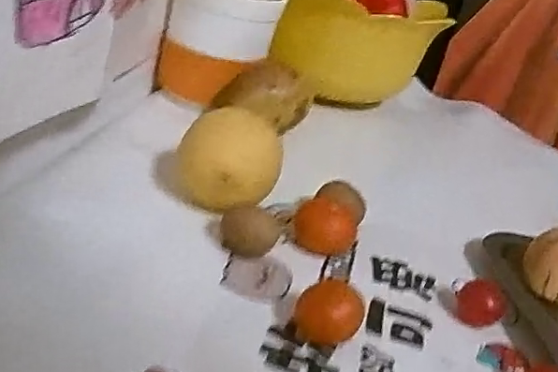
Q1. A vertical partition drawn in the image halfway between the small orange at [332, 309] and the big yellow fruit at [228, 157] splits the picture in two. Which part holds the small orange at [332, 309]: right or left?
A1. right

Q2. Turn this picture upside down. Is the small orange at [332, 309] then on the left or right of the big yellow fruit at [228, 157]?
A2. left

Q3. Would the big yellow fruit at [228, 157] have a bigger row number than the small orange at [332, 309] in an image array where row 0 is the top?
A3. no

